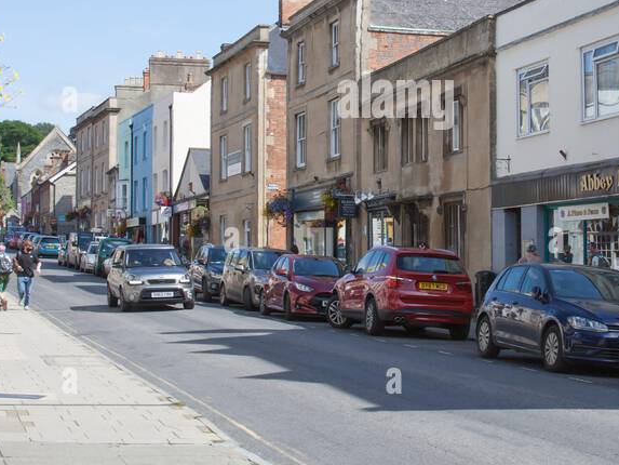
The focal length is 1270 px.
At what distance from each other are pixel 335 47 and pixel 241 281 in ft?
38.9

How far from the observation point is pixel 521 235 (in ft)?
97.4

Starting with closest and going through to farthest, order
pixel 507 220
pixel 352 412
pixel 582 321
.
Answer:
pixel 352 412 < pixel 582 321 < pixel 507 220

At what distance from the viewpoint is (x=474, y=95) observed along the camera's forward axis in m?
31.9

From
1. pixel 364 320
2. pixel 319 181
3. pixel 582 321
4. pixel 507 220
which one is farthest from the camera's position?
pixel 319 181

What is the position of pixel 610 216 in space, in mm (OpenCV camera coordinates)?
(6141, -311, 25677)

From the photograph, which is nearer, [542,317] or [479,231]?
[542,317]

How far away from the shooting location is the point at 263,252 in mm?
33979

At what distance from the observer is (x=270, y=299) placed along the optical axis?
30.6 meters

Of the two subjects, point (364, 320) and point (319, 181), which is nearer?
point (364, 320)

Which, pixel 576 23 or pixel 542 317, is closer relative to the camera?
pixel 542 317

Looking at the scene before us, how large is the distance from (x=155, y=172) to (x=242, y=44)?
19.1m

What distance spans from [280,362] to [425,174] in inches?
662

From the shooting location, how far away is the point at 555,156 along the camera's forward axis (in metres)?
27.8

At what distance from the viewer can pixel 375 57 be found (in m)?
40.2

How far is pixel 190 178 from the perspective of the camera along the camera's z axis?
202 ft

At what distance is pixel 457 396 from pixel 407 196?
2130 centimetres

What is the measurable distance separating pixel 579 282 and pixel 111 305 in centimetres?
1846

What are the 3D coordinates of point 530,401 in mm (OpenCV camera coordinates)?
(2433, 1854, 14006)

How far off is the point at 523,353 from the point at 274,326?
8.81 metres

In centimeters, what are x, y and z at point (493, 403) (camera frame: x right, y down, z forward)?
(199, 185, 1386)

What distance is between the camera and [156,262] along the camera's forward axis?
3301 centimetres

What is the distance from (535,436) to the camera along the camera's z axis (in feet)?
37.9
